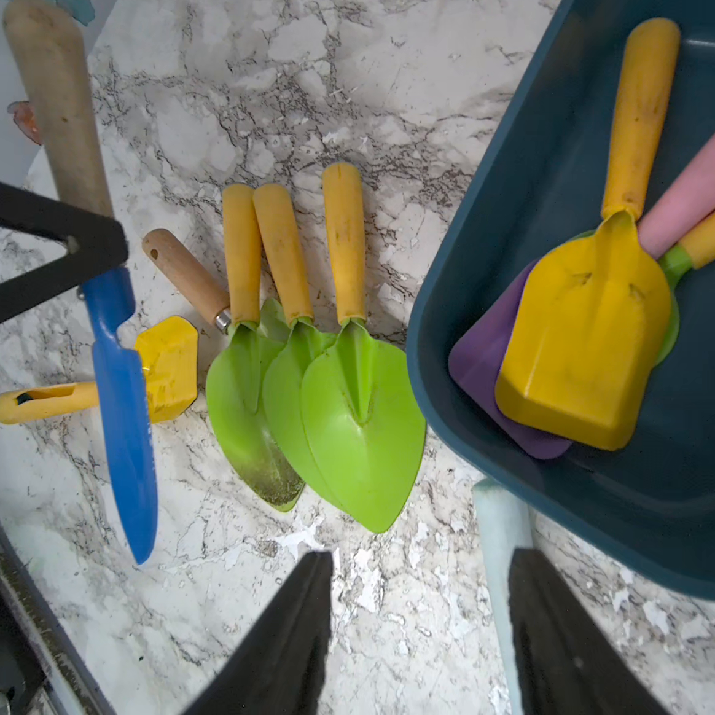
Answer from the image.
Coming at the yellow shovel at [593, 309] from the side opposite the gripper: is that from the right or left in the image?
right
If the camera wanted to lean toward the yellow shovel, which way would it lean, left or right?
right
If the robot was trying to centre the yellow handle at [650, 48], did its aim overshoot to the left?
yes
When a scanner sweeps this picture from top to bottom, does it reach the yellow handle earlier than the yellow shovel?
yes
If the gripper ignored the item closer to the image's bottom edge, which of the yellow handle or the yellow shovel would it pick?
the yellow handle
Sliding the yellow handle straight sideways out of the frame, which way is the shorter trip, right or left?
right
